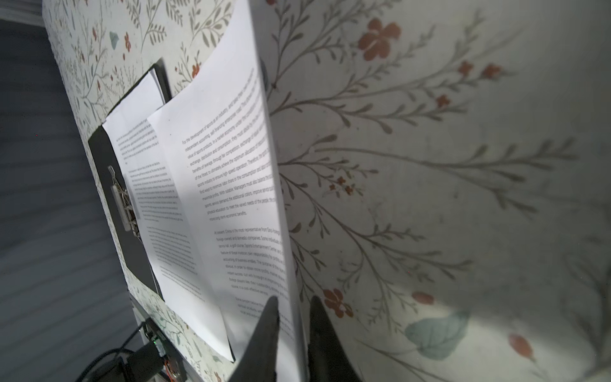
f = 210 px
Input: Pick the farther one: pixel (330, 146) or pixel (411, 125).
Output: pixel (330, 146)
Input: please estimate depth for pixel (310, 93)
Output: around 106 mm
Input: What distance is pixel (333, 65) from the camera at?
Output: around 96 mm
